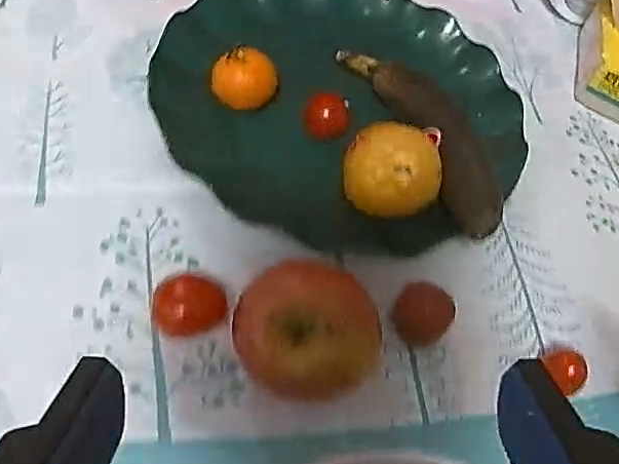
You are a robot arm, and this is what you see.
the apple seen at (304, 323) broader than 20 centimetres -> No
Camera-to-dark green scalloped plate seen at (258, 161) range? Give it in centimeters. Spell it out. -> Thirty-seven centimetres
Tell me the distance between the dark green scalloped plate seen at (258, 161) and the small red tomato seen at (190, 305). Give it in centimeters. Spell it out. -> Eleven centimetres
